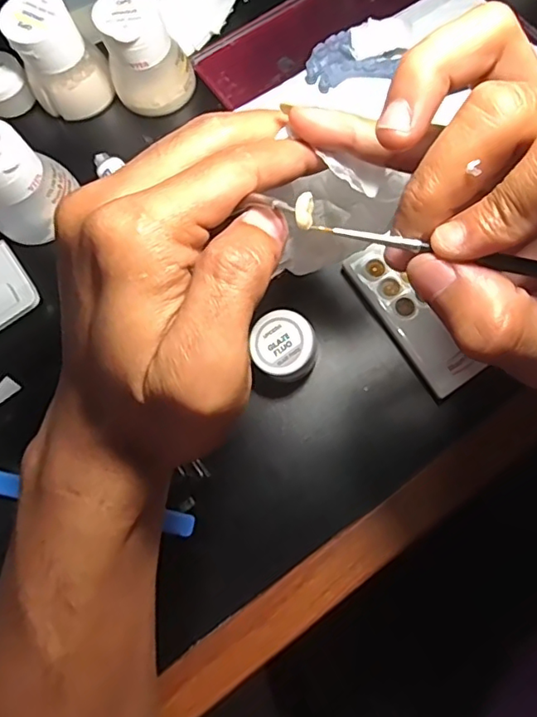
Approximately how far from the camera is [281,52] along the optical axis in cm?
34.5

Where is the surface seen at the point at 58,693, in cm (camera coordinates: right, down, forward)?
(-6.3, 10.1, 20.4)

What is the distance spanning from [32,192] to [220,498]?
0.19 m

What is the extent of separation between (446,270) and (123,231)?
3.57 inches

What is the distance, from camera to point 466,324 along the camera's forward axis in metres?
0.15

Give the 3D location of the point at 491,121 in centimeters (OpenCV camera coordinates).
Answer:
(5.9, -6.3, 13.3)

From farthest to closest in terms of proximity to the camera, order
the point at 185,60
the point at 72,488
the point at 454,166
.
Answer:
1. the point at 185,60
2. the point at 72,488
3. the point at 454,166

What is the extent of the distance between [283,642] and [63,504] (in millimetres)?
141

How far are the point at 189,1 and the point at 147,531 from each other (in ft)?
1.11

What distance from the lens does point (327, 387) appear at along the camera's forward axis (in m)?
0.31

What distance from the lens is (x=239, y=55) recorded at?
344 mm

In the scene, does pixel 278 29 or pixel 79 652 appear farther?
pixel 278 29

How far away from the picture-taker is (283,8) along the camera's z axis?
0.35m

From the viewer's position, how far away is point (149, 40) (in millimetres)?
302

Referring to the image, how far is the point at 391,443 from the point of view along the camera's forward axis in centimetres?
30.5

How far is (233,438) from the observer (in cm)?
31.2

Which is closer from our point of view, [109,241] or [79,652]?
[109,241]

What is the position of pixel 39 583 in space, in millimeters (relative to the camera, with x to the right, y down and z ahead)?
(-70, 68, 202)

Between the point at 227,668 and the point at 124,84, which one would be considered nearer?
the point at 227,668

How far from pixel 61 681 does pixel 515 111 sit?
0.22m

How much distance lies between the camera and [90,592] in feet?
0.66

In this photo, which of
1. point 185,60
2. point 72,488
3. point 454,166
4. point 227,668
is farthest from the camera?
point 185,60

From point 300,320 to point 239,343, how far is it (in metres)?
0.12
